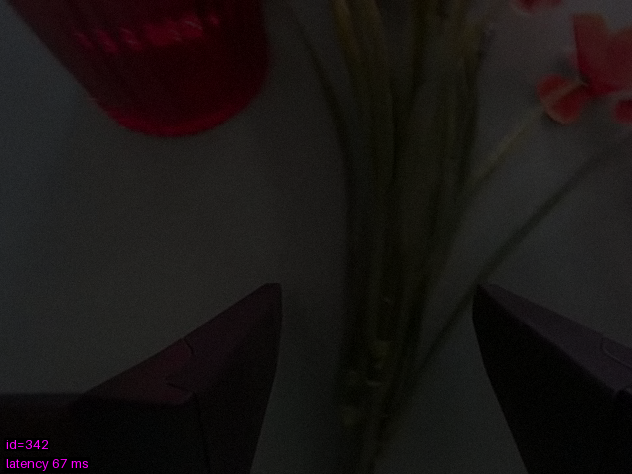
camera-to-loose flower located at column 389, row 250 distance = 4.5 in
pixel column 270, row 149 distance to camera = 5.3 in
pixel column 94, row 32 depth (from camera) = 3.8 in
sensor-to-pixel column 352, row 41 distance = 5.3 in
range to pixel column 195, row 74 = 4.5 in
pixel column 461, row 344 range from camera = 4.6 in
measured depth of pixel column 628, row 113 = 5.2 in
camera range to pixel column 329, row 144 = 5.4 in
